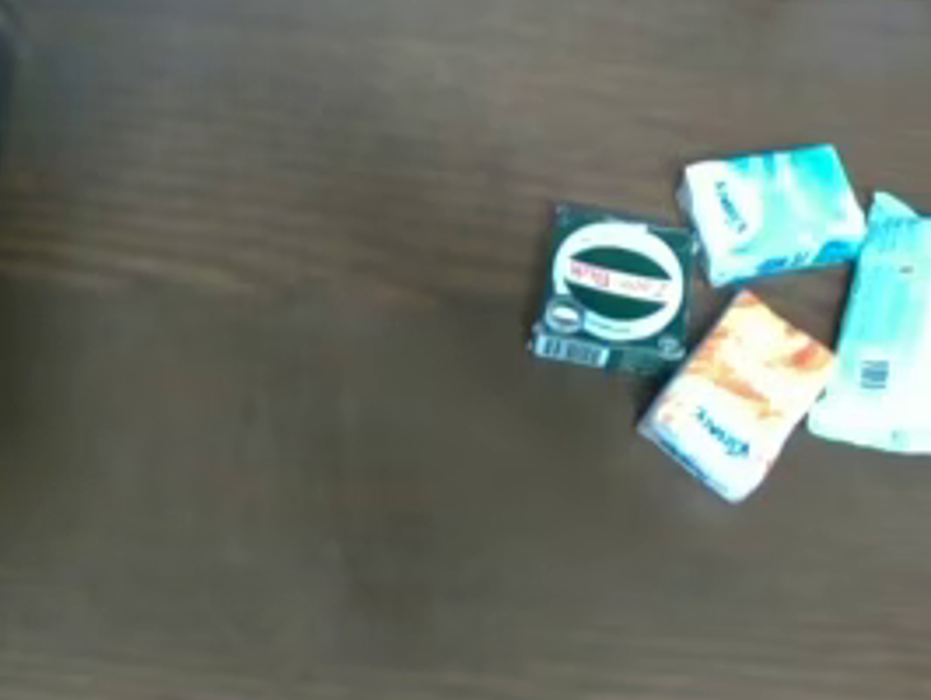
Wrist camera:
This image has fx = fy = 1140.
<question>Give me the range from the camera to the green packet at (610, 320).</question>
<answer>474 mm.</answer>
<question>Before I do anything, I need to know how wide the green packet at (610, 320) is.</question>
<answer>57 mm.</answer>
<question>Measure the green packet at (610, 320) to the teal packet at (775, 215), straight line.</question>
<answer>90 mm.</answer>
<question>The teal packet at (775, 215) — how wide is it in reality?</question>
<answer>73 mm.</answer>
